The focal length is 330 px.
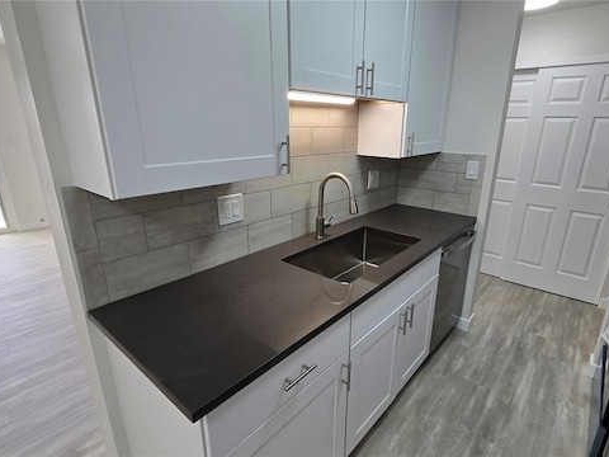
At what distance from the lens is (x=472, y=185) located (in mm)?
2168

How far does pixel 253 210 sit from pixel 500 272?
9.52 ft

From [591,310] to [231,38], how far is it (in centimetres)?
348

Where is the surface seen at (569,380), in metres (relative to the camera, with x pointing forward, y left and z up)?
(1.97, -1.68, -0.96)

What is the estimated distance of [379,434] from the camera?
1.68m

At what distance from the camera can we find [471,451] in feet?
5.16

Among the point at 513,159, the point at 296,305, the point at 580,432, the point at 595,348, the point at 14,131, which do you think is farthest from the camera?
the point at 14,131

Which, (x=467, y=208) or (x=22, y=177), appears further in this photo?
(x=22, y=177)

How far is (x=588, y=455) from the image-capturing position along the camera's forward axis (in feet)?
4.70

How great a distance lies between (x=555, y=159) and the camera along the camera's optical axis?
2740 mm

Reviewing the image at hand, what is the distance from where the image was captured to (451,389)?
195cm

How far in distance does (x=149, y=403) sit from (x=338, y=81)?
130 centimetres

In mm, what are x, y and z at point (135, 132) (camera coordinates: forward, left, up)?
(865, 418, 239)

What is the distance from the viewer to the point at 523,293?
3013 millimetres

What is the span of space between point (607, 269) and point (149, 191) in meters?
3.51

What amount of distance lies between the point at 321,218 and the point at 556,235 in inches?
97.0

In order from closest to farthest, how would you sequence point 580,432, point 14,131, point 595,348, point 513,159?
point 580,432
point 595,348
point 513,159
point 14,131

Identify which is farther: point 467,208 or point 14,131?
point 14,131

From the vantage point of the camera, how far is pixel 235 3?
968 millimetres

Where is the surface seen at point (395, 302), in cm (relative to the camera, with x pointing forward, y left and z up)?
(150, -42, -34)

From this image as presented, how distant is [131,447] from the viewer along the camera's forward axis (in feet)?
4.39

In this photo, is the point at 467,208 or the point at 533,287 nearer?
the point at 467,208

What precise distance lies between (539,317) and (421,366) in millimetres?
1321
